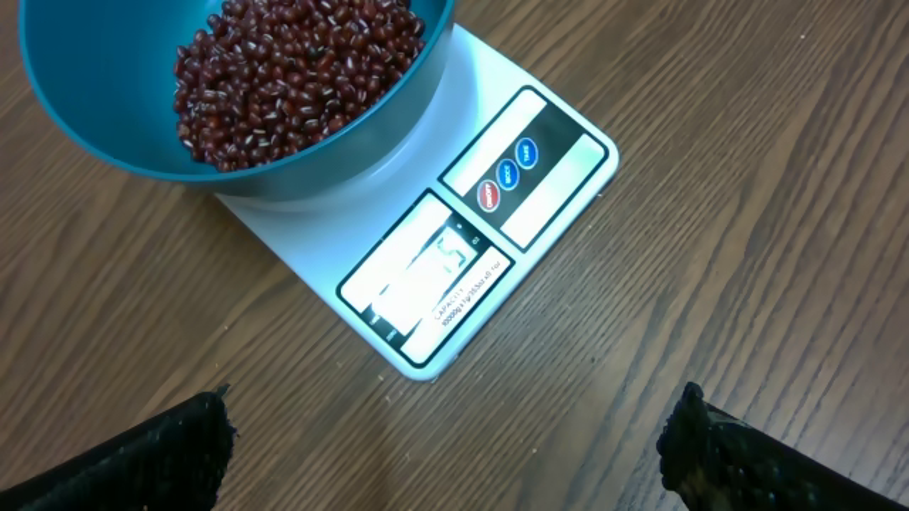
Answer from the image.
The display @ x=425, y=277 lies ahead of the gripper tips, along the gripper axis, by 12 cm.
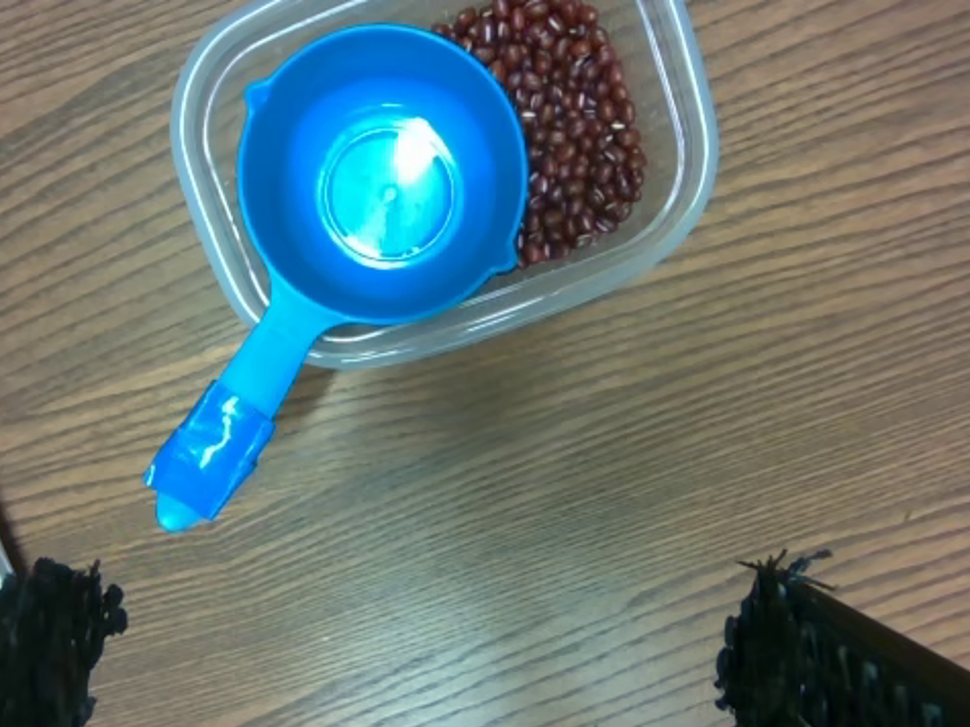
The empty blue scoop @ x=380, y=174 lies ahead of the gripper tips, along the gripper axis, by 16 cm.
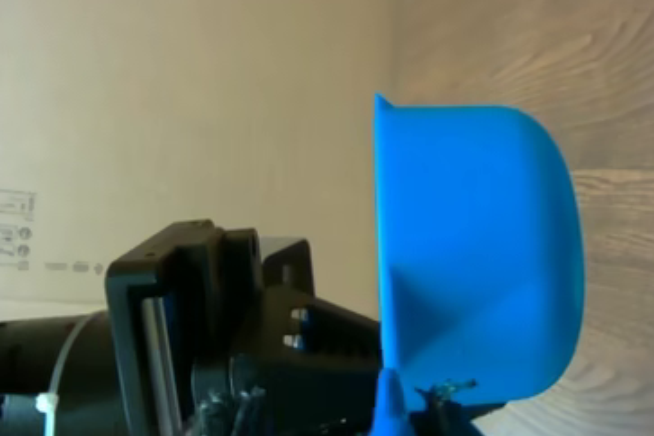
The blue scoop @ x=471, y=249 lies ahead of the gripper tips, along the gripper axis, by 4 cm.
